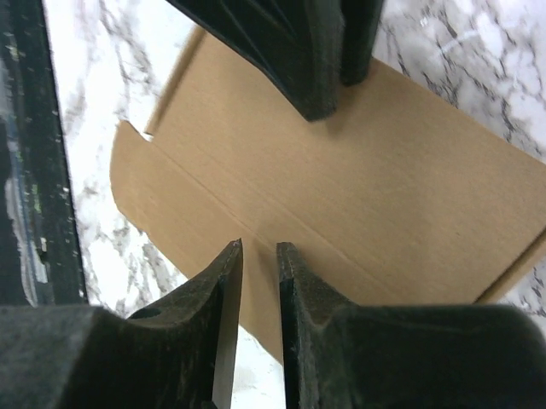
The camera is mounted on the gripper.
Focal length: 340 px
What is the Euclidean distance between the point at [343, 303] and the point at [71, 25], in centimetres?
32.4 centimetres
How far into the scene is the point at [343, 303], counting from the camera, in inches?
3.1 inches
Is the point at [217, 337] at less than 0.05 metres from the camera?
no
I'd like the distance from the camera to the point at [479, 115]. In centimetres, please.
16.8 centimetres
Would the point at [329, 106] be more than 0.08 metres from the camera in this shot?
yes
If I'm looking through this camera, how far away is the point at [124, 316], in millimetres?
274 millimetres
